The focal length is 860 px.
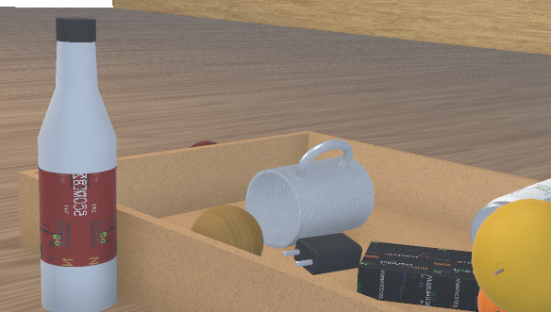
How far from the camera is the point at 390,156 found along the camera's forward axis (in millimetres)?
1000

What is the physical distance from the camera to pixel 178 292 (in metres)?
0.668

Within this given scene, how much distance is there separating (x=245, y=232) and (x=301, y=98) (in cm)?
120.8

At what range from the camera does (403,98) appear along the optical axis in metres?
1.994

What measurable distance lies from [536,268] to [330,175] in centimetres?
34.1

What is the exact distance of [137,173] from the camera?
3.014 ft

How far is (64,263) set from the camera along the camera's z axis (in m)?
0.679

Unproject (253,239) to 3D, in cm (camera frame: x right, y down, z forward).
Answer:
(-1.9, 7.3, 74.2)

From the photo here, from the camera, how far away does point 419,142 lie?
145.7 cm

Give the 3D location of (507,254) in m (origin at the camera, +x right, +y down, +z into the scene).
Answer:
(0.154, 0.065, 0.562)

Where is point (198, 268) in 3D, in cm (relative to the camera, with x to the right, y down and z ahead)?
(-5.8, 8.4, 64.6)

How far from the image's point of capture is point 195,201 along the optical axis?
982mm

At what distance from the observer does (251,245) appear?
0.741 meters

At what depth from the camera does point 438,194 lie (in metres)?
0.956

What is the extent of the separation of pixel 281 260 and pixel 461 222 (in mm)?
232
